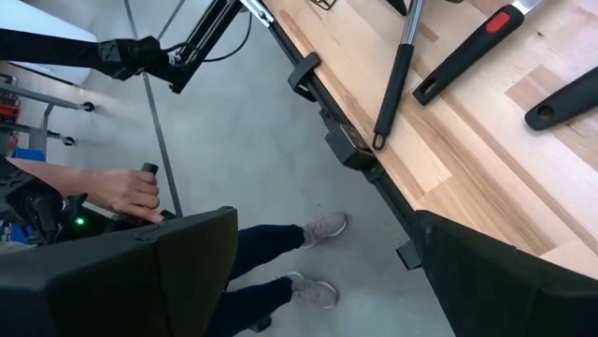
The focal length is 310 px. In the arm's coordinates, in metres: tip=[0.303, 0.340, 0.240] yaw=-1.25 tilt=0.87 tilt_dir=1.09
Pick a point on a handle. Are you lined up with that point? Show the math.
Handle: pixel (574, 99)
Going straight down, the gripper lands at: (473, 231)
Offset right in the image ≈ 0.091 m
Offset up in the image ≈ 0.108 m
Image right, in the arm's axes = (cos(yaw), sin(yaw)) = (cos(-1.25), sin(-1.25)) = (0.315, -0.949)
Image up, in the arm's axes = (-sin(yaw), cos(yaw)) = (0.949, 0.315)
Move = offset right * image right + offset up * image up = 0.091 * (0.315, -0.949) + 0.108 * (0.949, 0.315) = (0.131, -0.052) m
Target = tip + move = (0.303, 0.340) + (0.131, -0.052) = (0.434, 0.288) m
Length of the move = sqrt(0.131^2 + (-0.052)^2) = 0.141 m
Lined up (within 0.02 m)? 0.141 >= 0.02, so no
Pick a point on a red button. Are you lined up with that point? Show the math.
Red button: pixel (501, 19)
Going straight down, the gripper lands at: (473, 231)
Offset right in the image ≈ 0.051 m
Offset up in the image ≈ 0.199 m
Image right, in the arm's axes = (cos(yaw), sin(yaw)) = (cos(-1.25), sin(-1.25)) = (0.315, -0.949)
Image up, in the arm's axes = (-sin(yaw), cos(yaw)) = (0.949, 0.315)
Move = offset right * image right + offset up * image up = 0.051 * (0.315, -0.949) + 0.199 * (0.949, 0.315) = (0.205, 0.014) m
Target = tip + move = (0.303, 0.340) + (0.205, 0.014) = (0.508, 0.354) m
Length of the move = sqrt(0.205^2 + 0.014^2) = 0.205 m
Lined up (within 0.02 m)? 0.205 >= 0.02, so no
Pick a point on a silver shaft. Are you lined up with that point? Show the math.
Silver shaft: pixel (407, 27)
Going straight down, the gripper lands at: (473, 231)
Offset right in the image ≈ -0.038 m
Offset up in the image ≈ 0.236 m
Image right, in the arm's axes = (cos(yaw), sin(yaw)) = (cos(-1.25), sin(-1.25)) = (0.315, -0.949)
Image up, in the arm's axes = (-sin(yaw), cos(yaw)) = (0.949, 0.315)
Move = offset right * image right + offset up * image up = -0.038 * (0.315, -0.949) + 0.236 * (0.949, 0.315) = (0.212, 0.110) m
Target = tip + move = (0.303, 0.340) + (0.212, 0.110) = (0.515, 0.450) m
Length of the move = sqrt(0.212^2 + 0.110^2) = 0.239 m
Lined up (within 0.02 m)? 0.239 >= 0.02, so no
